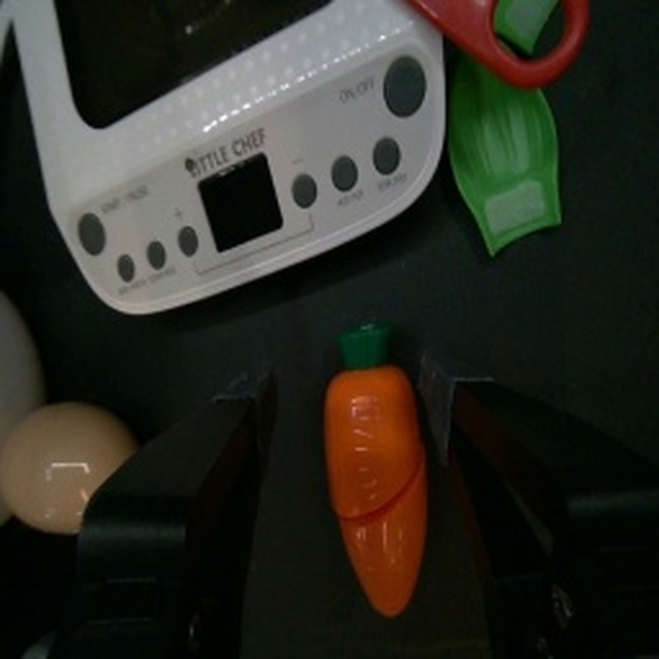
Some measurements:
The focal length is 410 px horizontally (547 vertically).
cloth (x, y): No cloth in this image
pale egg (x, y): [70, 464]
